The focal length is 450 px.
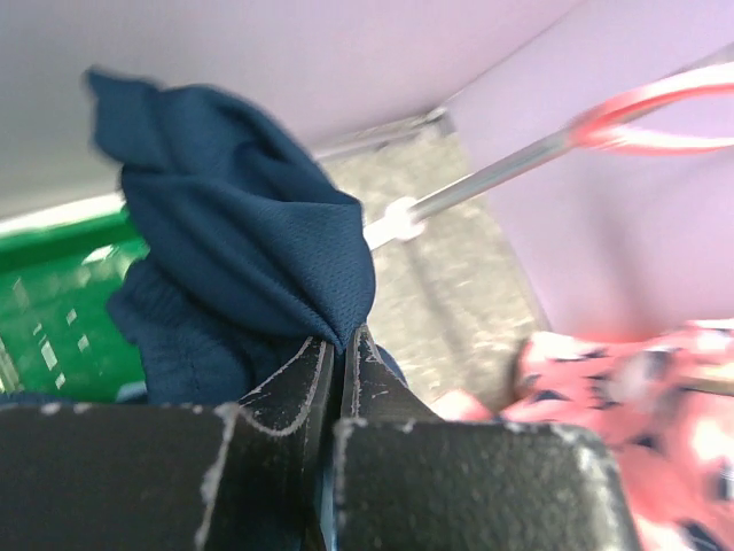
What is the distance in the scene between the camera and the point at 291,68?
1.195 ft

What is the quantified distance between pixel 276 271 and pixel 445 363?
52.1cm

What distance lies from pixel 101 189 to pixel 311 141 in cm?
25.7

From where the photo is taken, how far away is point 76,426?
0.111 ft

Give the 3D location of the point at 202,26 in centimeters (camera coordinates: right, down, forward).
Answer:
(-9.7, -14.9, 26.3)

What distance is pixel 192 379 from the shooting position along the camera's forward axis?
156 millimetres

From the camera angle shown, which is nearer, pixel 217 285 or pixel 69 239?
pixel 217 285

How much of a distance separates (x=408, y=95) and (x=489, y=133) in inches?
7.60

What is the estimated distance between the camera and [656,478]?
0.351 metres

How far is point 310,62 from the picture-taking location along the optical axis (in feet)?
1.208

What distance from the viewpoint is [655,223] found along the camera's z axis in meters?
0.611

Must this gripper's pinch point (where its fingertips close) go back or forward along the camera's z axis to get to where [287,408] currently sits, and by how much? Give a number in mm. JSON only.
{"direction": "back", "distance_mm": 71}

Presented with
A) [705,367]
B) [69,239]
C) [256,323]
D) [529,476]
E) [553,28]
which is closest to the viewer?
[529,476]

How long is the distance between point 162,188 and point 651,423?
0.433 metres

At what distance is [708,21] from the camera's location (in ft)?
1.605

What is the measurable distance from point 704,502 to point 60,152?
524 mm

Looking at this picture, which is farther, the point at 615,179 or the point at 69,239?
the point at 615,179

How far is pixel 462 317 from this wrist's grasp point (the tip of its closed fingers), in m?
0.541

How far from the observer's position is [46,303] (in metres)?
0.376

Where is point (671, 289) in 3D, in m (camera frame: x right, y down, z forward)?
(0.436, 0.016, 0.632)

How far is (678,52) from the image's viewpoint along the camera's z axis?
518mm

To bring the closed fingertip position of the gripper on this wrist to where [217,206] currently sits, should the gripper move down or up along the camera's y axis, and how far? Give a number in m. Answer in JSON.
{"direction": "up", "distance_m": 0.041}

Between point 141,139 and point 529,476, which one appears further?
point 141,139

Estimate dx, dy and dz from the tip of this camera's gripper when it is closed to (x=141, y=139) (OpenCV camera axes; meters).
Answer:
(-0.072, -0.066, 0.006)

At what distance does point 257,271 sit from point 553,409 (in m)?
0.474

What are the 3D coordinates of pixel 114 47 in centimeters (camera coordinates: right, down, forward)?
(-13.9, -12.7, 24.5)

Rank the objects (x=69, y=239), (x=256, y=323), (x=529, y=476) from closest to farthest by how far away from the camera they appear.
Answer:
(x=529, y=476) → (x=256, y=323) → (x=69, y=239)
